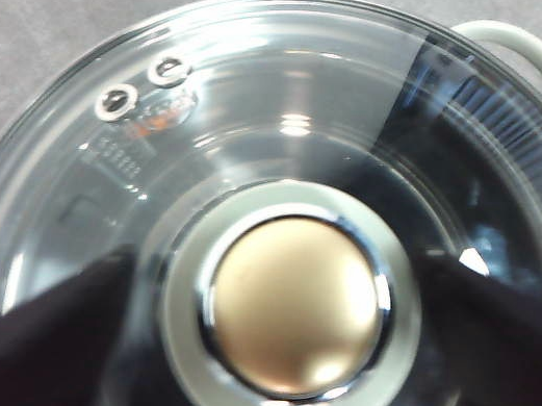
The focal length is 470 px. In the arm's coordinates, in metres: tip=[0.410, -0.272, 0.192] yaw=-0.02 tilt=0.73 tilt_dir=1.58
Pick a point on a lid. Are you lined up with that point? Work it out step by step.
Lid: at (236, 107)
Where the gripper would land if lowered vertically: (274, 256)
Error right in the picture: about -0.017 m
Error up in the picture: about 0.070 m
Picture right, in the arm's axes = (cos(yaw), sin(yaw)) = (cos(-0.02), sin(-0.02)) = (1.000, -0.020)
Picture up, in the arm's axes = (-sin(yaw), cos(yaw)) = (0.020, 1.000)
Move = error right * picture right + error up * picture up = -0.017 * (1.000, -0.020) + 0.070 * (0.020, 1.000) = (-0.016, 0.070) m
New position = tip + move = (0.410, -0.272) + (-0.016, 0.070) = (0.394, -0.202) m
Distance to move = sqrt((-0.016)^2 + 0.070^2) = 0.072 m
Lined up (within 0.02 m)? 0.072 >= 0.02, so no
